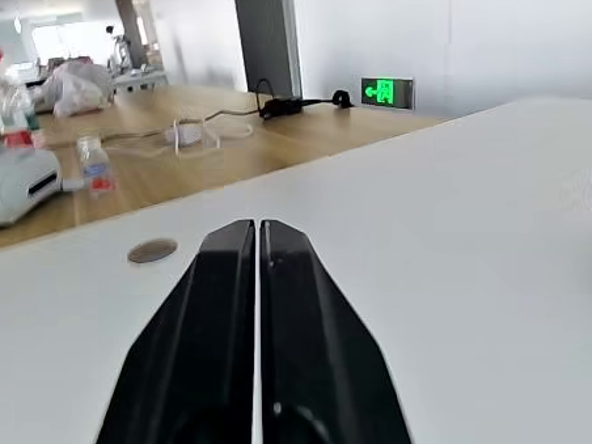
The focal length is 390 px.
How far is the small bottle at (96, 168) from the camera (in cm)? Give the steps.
Actual size: about 7.9 cm
Endpoints: (88, 136), (102, 192)
Size in pixels = sqrt((102 - 88)^2 + (192 - 136)^2) = 58 px
Distance from the camera = focal length * actual size / size in pixels = 390 * 7.9 / 58 = 53.1 cm
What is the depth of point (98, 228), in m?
0.459
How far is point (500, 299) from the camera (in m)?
0.263
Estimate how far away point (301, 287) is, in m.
0.067
